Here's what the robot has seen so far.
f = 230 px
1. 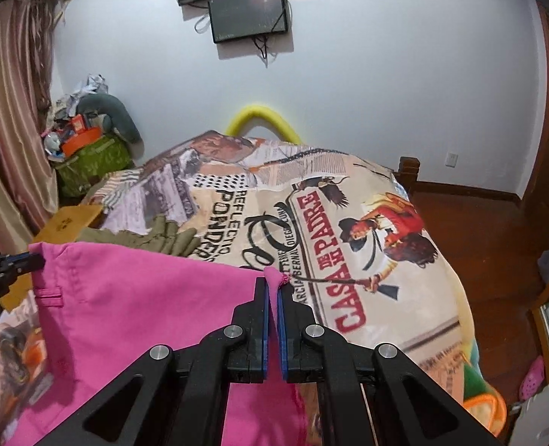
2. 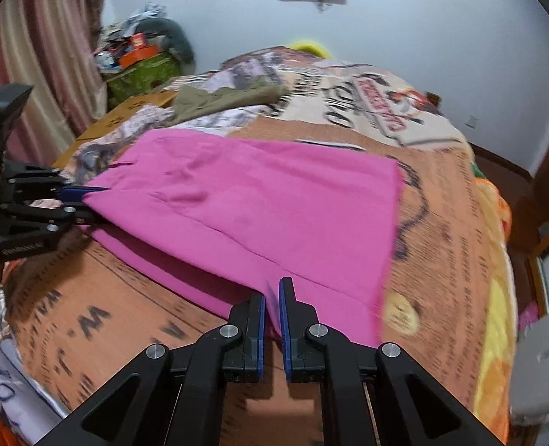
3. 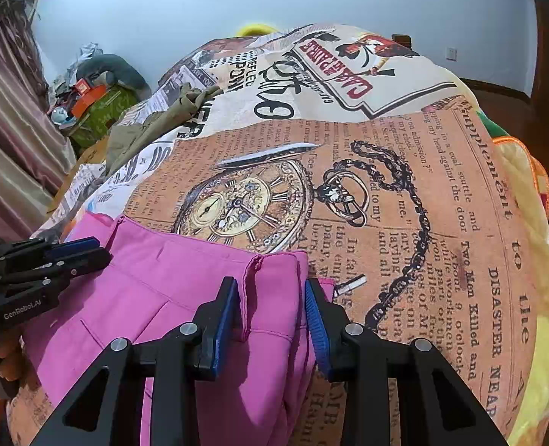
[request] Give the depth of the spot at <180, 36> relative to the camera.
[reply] I'd say 103.7 cm.
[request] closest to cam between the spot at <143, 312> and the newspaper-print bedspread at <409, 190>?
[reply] The spot at <143, 312> is nearer.
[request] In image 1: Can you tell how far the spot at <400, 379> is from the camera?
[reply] It's roughly 5.0 cm from the lens.
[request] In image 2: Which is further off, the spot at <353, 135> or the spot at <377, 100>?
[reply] The spot at <377, 100> is the more distant one.
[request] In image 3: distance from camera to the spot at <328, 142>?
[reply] It's about 22.7 cm away.
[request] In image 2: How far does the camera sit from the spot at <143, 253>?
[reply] Roughly 14.5 cm.
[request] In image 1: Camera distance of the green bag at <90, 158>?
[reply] Approximately 109.1 cm.
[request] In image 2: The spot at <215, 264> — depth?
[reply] 13.0 cm or so.
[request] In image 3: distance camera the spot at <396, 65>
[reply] Approximately 25.4 cm.
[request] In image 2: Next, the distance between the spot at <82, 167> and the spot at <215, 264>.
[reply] Straight line: 44.6 cm.
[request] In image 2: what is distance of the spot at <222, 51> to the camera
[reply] The camera is 133.5 cm from the spot at <222, 51>.
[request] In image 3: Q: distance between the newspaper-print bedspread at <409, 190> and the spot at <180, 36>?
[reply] About 160.1 cm, straight-line.
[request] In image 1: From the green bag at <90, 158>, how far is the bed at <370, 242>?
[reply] About 156.7 cm, straight-line.
